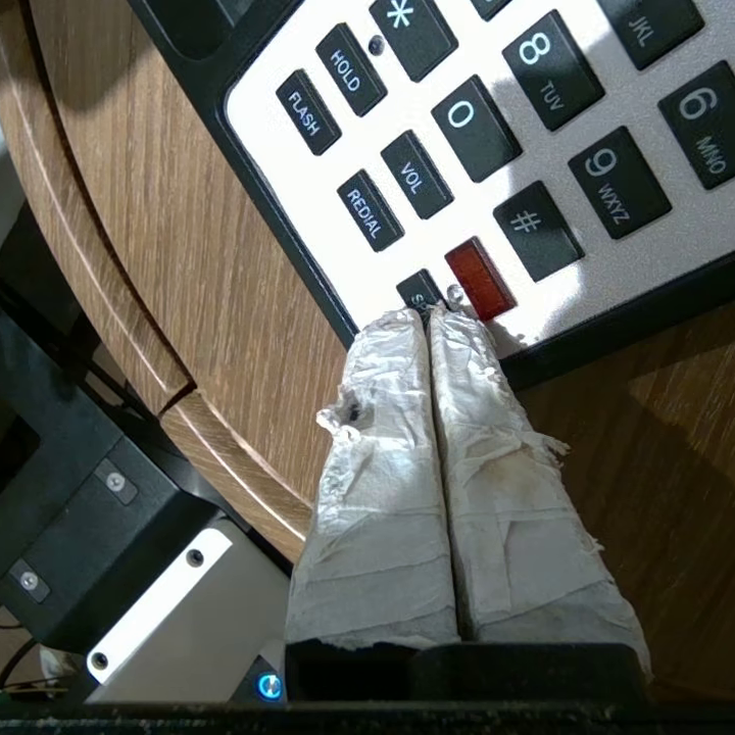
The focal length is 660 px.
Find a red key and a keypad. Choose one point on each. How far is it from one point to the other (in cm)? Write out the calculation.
Red key: pixel (479, 279), depth ≈ 12.2 cm
Keypad: pixel (630, 101), depth ≈ 9.7 cm
Difference in the image plane ≈ 3.0 cm
Depth difference = 12.2 - 9.7 = 2.5 cm
Total distance = √(difference in the image plane² + depth difference²) = √(3.0² + 2.5²) = 3.9 cm
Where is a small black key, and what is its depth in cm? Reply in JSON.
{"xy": [418, 292], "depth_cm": 12.9}
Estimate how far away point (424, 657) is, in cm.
6.6
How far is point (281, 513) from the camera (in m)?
0.204
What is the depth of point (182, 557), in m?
0.393
